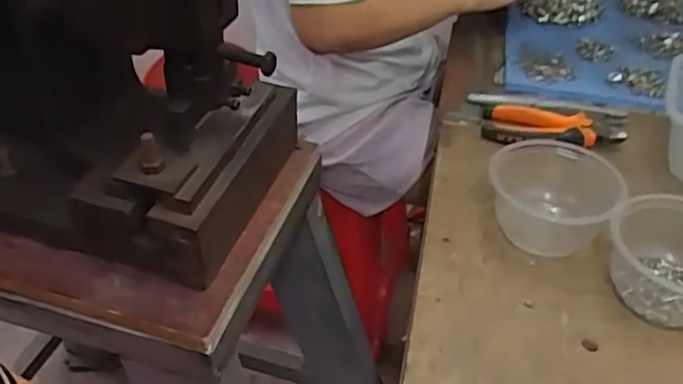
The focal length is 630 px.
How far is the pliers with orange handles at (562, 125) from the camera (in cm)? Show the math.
Endpoints: (481, 127), (626, 133)
Physical size ~ 16.2 cm
Size in pixels = sqrt((626 - 481)**2 + (133 - 127)**2) = 145 px
Distance from the camera = focal length * physical size / size in pixels = 630 * 16.2 / 145 = 70.4 cm
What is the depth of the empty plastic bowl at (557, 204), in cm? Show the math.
Endpoints: (495, 196), (628, 196)
Physical size ~ 12.2 cm
Size in pixels = 628 - 495 = 133 px
Distance from the camera = focal length * physical size / size in pixels = 630 * 12.2 / 133 = 57.8 cm
